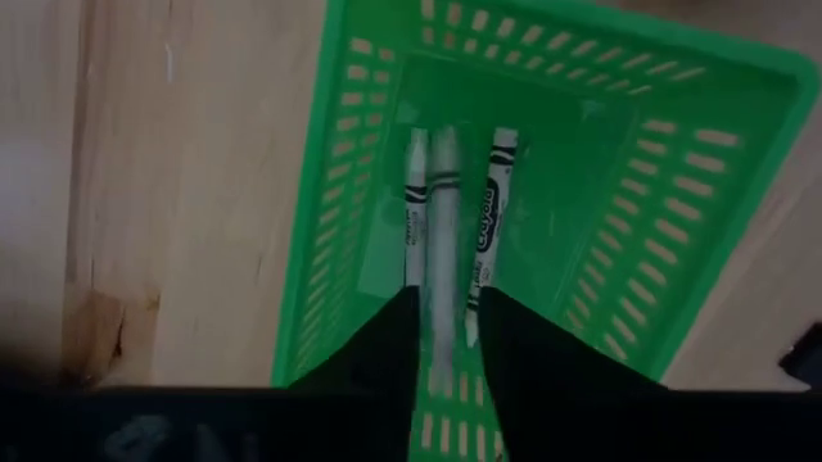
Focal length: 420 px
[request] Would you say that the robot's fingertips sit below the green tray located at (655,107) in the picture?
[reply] Yes.
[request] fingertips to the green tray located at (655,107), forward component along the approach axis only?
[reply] Close to 4.9 centimeters.
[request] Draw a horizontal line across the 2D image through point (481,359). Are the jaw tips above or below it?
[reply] In the 2D image, the jaw tips are above point (481,359).
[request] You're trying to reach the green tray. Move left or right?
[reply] Going by the photo, right.
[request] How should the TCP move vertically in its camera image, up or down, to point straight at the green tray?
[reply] Move the hand up.
